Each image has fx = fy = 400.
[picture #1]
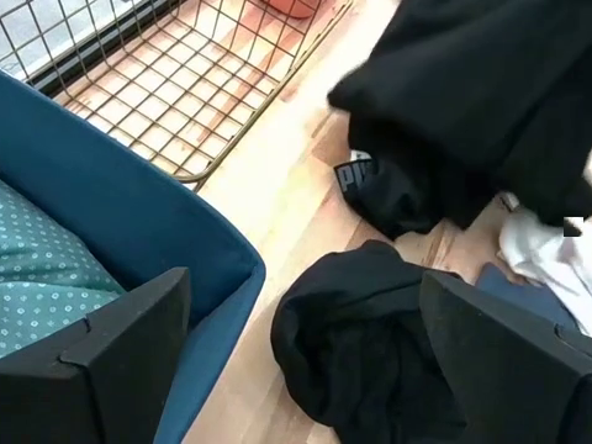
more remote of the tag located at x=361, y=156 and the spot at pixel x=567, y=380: tag located at x=361, y=156
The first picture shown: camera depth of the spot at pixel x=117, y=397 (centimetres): 6.5
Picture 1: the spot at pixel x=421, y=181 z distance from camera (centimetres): 41.0
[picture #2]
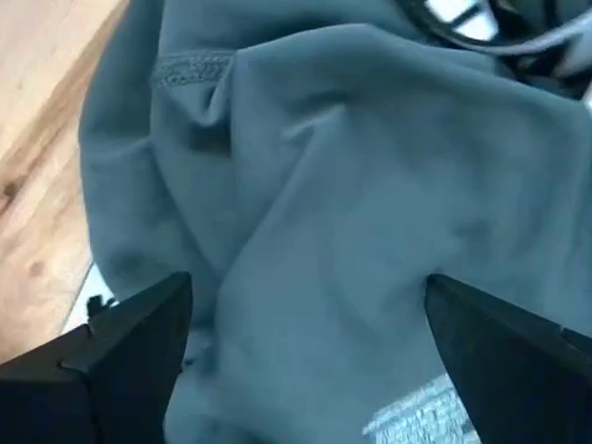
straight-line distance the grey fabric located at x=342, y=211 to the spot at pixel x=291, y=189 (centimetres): 1.5
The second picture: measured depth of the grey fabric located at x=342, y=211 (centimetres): 11.1
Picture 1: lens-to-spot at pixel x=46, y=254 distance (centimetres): 24.1
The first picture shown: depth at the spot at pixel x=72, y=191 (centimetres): 26.1
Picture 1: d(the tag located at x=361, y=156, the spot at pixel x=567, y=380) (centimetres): 40.4
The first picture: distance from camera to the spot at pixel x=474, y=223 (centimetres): 47.7
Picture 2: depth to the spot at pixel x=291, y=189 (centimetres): 10.9
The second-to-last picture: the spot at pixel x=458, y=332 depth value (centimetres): 9.0
